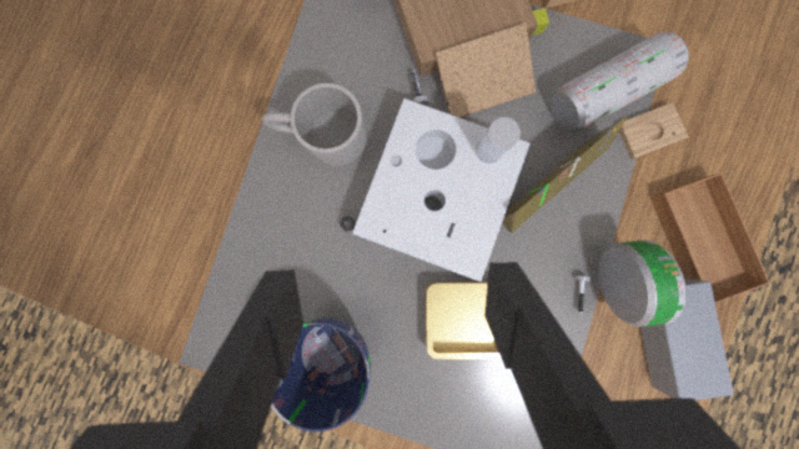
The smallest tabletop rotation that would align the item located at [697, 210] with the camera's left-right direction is 70 deg.
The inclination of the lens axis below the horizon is 86 deg.
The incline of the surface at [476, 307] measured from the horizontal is 0 deg.
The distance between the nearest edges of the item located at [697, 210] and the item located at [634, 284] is 5.3 centimetres.
